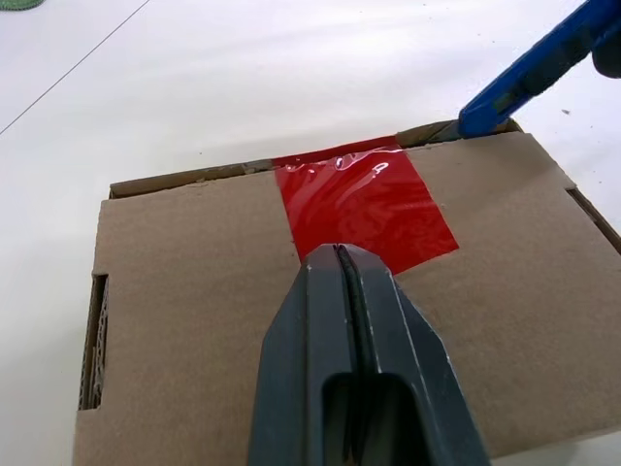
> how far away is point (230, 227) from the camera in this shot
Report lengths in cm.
11.5 centimeters
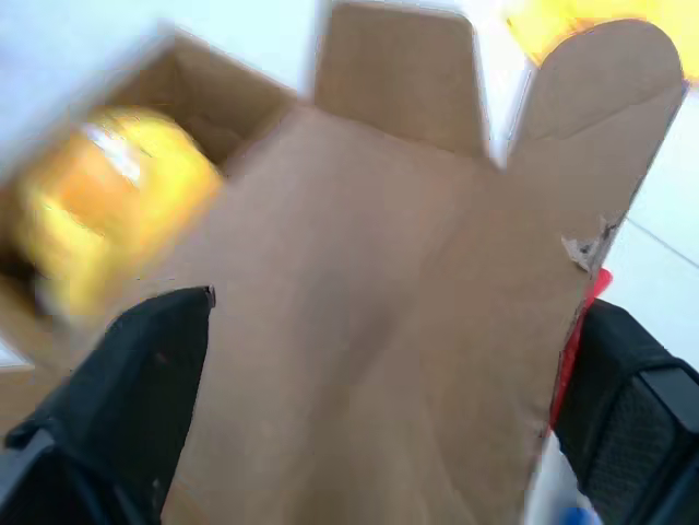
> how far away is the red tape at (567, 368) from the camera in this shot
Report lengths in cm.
7.0 centimeters
